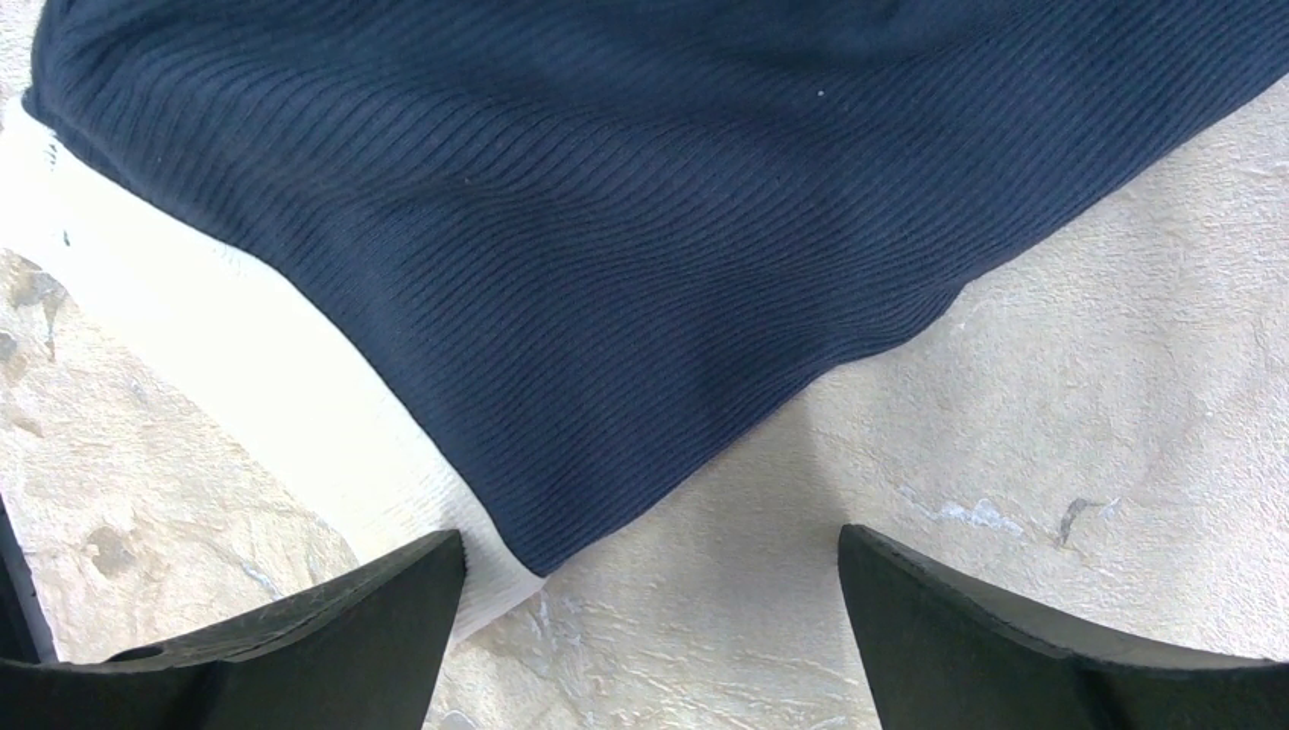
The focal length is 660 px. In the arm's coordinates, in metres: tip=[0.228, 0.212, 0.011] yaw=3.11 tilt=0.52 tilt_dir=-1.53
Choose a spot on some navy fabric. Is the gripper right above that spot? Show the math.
Navy fabric: at (619, 209)
Going straight down, the gripper lands at: (647, 519)
Error right in the image ≈ -0.003 m
Error up in the image ≈ 0.070 m
Image right, in the arm's axes = (cos(yaw), sin(yaw)) = (cos(3.11), sin(3.11)) = (-1.000, 0.032)
Image up, in the arm's axes = (-sin(yaw), cos(yaw)) = (-0.032, -1.000)
Move = error right · image right + error up · image up = -0.003 · (-1.000, 0.032) + 0.070 · (-0.032, -1.000) = (0.001, -0.070) m
Target = tip + move = (0.228, 0.212) + (0.001, -0.070) = (0.229, 0.142) m
Length of the move = √(0.001² + (-0.070)²) = 0.070 m
Lined up (within 0.02 m)? 0.070 ≥ 0.02, so no
